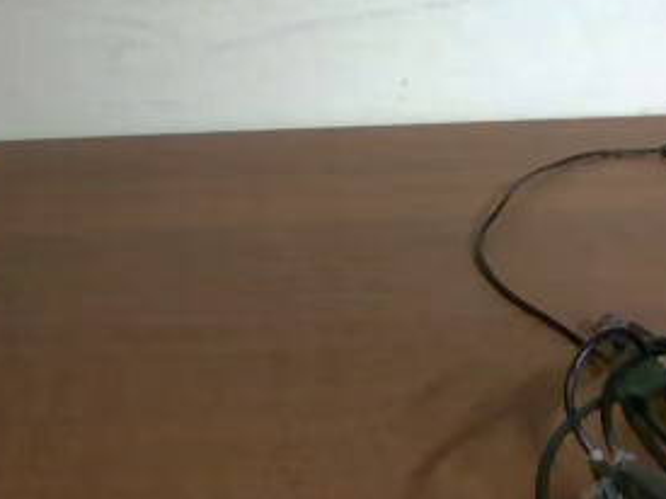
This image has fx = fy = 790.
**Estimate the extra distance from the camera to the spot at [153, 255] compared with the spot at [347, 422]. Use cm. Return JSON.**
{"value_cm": 10.9}

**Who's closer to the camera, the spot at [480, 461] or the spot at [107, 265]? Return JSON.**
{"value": "spot at [480, 461]"}

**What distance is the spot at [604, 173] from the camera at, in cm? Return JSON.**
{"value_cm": 56.1}

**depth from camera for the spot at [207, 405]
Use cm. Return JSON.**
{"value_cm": 35.4}

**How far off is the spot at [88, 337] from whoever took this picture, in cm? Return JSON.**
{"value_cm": 39.1}

